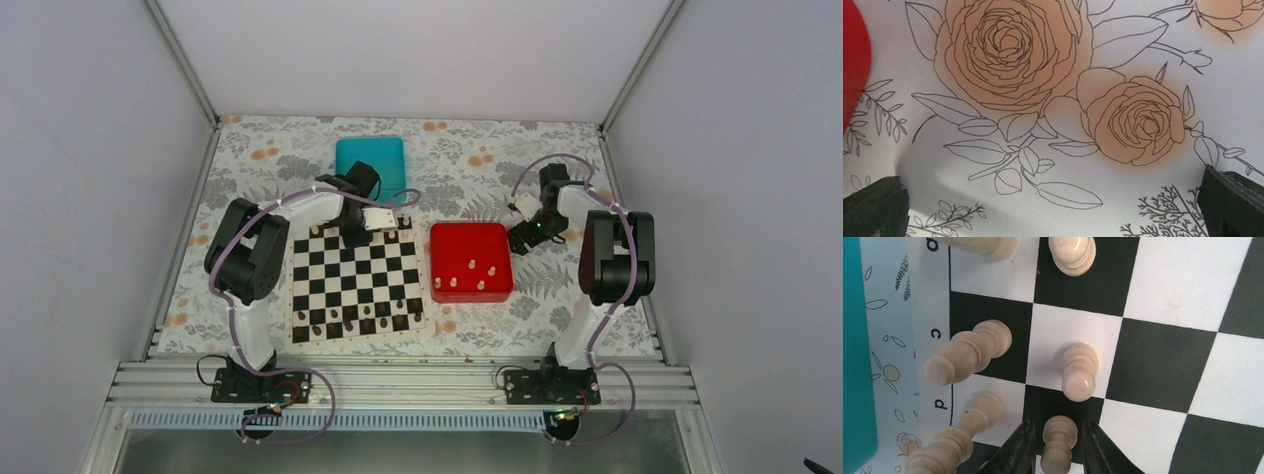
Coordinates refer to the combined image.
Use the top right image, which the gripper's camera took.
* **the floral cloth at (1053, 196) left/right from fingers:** 0.2 cm to the left
